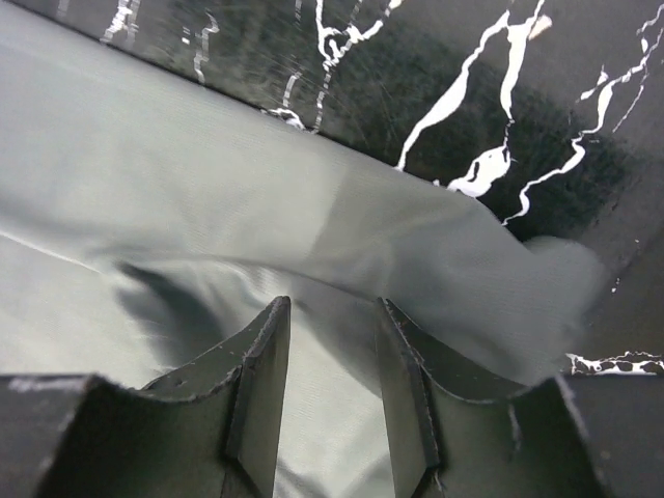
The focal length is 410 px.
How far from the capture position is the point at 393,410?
10.5cm

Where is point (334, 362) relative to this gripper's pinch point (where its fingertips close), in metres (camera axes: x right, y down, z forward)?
(0.001, 0.030, 0.036)

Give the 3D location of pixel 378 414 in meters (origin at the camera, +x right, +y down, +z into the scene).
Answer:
(0.020, 0.075, 0.188)

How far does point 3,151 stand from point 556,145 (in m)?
0.245

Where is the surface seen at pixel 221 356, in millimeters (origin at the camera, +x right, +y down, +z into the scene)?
(-26, 23, 91)

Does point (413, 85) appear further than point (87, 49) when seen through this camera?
No

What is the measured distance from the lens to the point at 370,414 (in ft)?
0.621

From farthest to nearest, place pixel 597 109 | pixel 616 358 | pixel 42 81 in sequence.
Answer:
pixel 42 81 > pixel 616 358 > pixel 597 109

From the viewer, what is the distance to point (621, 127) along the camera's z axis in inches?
5.30

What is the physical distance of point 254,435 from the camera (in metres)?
0.086

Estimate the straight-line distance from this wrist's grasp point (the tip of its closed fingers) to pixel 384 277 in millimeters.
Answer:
29

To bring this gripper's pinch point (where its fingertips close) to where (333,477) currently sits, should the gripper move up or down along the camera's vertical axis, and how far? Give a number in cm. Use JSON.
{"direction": "down", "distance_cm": 9.2}

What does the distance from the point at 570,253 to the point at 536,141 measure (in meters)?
0.043

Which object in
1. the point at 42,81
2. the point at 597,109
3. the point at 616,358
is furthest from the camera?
the point at 42,81

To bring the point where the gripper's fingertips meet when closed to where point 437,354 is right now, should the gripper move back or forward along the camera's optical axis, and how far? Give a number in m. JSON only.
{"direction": "back", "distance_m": 0.058}

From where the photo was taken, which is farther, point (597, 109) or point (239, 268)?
point (239, 268)

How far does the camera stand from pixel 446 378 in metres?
0.076

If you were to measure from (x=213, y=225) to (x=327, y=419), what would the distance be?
10.6 centimetres

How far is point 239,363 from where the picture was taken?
0.087 meters

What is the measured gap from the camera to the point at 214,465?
0.061 m

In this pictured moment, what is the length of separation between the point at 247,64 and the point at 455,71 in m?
0.079

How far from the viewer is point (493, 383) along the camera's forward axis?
72 mm

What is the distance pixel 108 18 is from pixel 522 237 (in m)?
0.187

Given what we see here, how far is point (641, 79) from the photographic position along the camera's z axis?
13.0cm

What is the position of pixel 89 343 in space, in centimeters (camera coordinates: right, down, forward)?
(-13.3, 4.9, 21.7)

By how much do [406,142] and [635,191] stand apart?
0.265 ft

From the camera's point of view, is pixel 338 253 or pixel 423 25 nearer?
pixel 423 25
